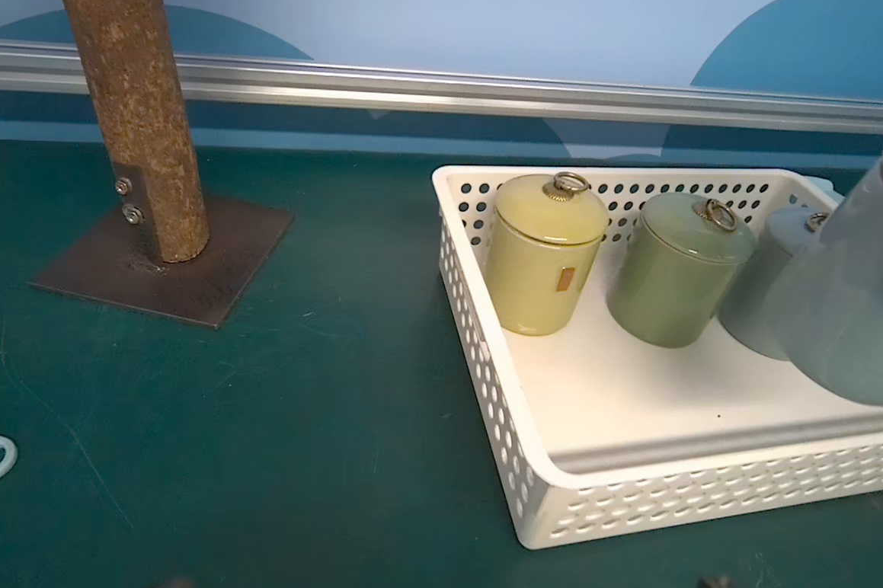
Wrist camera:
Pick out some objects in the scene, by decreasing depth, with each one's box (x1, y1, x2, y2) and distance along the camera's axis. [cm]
green canister: [608, 192, 757, 347]; 33.7 cm
yellow canister: [485, 171, 608, 336]; 32.5 cm

